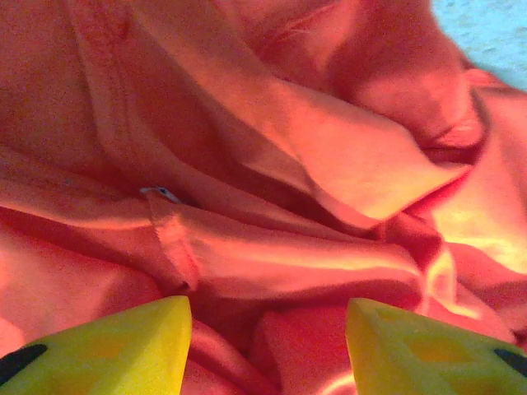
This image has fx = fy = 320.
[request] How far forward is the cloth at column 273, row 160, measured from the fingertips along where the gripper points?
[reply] 4.9 centimeters.
